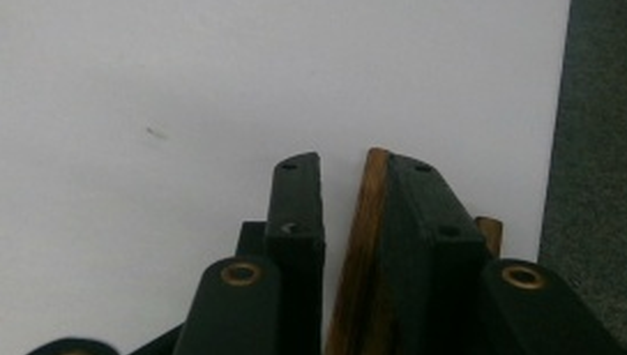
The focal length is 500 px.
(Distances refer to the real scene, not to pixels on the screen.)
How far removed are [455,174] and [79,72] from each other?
10.9 cm

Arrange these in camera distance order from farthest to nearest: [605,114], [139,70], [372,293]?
[605,114] → [139,70] → [372,293]

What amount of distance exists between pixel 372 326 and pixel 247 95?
0.070 metres

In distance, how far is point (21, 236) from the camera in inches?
4.72

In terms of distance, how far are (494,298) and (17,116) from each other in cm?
12.9

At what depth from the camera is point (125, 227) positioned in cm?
12.2

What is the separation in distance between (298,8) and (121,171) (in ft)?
0.241

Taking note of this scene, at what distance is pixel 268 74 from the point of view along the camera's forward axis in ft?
0.471

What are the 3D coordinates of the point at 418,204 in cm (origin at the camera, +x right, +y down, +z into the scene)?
(1.7, 0.4, 8.0)

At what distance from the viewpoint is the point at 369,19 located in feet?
0.508

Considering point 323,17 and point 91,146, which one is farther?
point 323,17

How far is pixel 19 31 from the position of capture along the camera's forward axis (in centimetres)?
14.5

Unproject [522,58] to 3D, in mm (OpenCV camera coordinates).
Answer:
(63, -36, 151)

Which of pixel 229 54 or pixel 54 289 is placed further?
pixel 229 54

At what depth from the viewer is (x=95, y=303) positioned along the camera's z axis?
11.4 cm

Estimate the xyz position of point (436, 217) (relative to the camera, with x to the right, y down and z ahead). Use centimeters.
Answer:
(1.8, 0.6, 7.6)

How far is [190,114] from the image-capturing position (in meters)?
0.137

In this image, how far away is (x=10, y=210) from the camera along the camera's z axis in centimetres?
12.2

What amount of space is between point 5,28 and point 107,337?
0.324 feet

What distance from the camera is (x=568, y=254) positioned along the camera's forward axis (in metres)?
0.857

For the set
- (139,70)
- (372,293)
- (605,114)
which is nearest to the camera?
(372,293)
